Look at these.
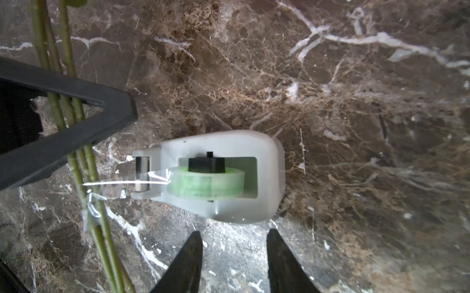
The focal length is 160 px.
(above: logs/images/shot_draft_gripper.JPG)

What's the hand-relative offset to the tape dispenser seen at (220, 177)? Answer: left by 0.008 metres, up by 0.029 metres and forward by 0.015 metres
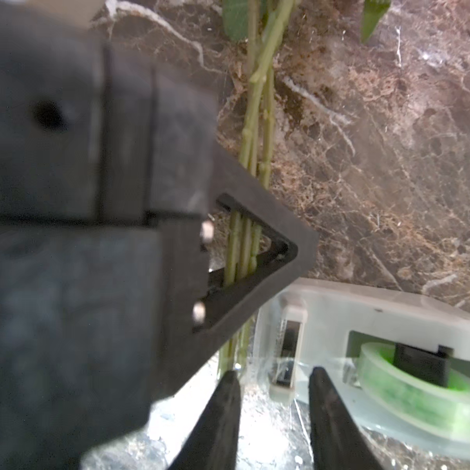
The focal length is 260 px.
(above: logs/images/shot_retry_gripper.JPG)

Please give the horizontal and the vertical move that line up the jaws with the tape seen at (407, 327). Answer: right by 0.057 metres and up by 0.003 metres
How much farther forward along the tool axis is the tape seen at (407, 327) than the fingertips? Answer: 0.024 metres
